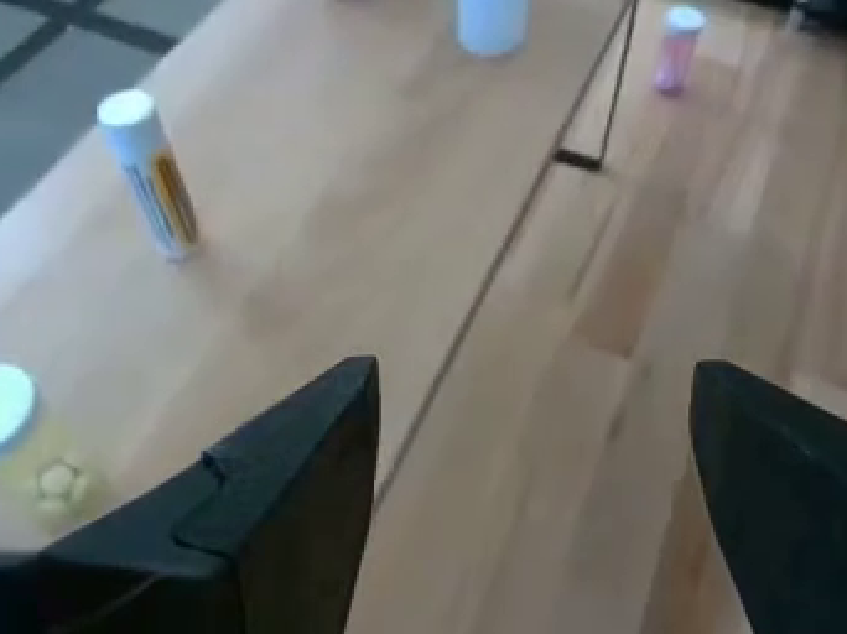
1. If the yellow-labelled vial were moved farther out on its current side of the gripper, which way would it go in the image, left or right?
left
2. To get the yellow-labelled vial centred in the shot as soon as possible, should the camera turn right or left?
left
